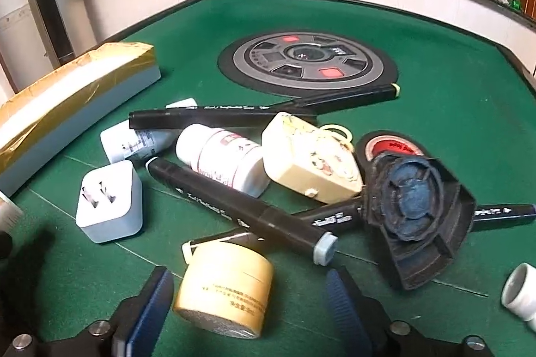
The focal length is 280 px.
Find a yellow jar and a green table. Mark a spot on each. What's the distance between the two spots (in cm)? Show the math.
Yellow jar: pixel (227, 289), depth ≈ 10.2 cm
Green table: pixel (476, 95), depth ≈ 24.8 cm
Offset in the image plane ≈ 33.5 cm
Depth offset = 24.8 - 10.2 = 14.6 cm
Total distance = sqrt(offset in the image plane^2 + depth offset^2) = sqrt(33.5^2 + 14.6^2) = 36.5 cm
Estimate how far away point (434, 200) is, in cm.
11.1
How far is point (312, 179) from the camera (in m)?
0.141
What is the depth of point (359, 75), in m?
0.270
